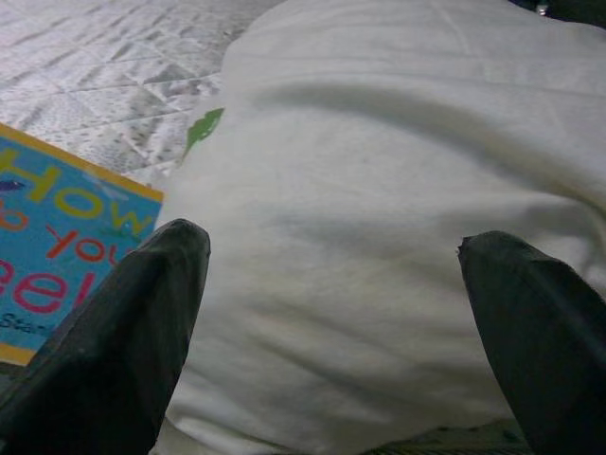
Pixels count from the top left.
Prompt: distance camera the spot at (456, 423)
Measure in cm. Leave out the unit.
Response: 15.6

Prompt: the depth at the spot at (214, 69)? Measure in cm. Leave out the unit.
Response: 64.6

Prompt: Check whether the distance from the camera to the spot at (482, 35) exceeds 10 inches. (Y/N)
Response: N

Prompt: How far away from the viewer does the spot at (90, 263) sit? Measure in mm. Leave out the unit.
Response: 245

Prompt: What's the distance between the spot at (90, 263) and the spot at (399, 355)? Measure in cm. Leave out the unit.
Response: 20.0

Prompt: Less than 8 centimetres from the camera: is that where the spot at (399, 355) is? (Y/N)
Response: N

